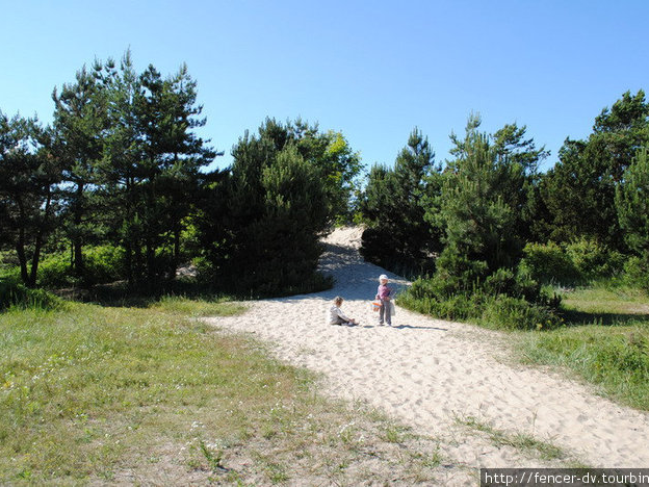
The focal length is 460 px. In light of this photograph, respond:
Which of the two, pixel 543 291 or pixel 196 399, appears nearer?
pixel 196 399

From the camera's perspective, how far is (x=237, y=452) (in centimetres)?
446

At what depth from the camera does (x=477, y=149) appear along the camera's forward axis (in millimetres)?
11881

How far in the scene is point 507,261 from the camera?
39.0 feet

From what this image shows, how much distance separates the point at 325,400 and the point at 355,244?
731 inches

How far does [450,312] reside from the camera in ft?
38.1

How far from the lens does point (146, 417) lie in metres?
5.14

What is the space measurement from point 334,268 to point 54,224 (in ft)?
35.3

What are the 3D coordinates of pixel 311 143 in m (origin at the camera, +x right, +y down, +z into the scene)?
(-0.58, -4.48, 20.32)

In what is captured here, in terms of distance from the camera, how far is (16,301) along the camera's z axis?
10776mm

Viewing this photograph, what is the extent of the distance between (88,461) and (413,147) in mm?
19398

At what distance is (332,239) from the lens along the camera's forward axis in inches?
1002

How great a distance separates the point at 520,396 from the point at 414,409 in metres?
1.61

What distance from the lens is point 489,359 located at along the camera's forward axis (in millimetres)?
7961

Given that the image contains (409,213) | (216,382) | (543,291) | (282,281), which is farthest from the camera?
(409,213)

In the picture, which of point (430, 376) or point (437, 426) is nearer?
point (437, 426)

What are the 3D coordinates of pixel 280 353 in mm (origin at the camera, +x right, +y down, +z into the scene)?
(-812, 2014, 8344)

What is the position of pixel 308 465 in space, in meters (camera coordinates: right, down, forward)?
(-0.15, 2.08, 4.25)

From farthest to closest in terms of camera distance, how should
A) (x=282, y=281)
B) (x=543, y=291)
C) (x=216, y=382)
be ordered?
1. (x=282, y=281)
2. (x=543, y=291)
3. (x=216, y=382)

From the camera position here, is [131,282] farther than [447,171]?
Yes

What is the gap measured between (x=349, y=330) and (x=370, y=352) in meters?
1.83

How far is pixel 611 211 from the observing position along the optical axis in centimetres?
2101

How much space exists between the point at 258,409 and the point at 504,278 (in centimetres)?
808
